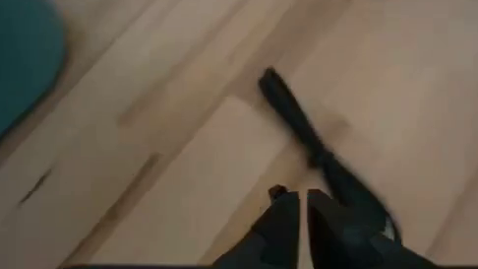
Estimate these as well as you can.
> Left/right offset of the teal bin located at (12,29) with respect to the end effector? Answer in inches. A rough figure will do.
Approximately 6 inches to the left.
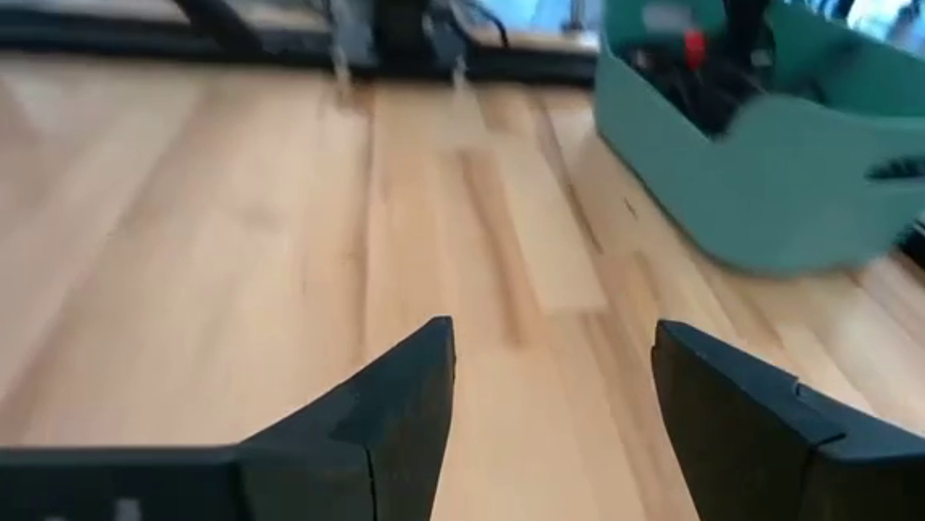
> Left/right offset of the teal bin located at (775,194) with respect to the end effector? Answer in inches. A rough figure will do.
Approximately 5 inches to the right.
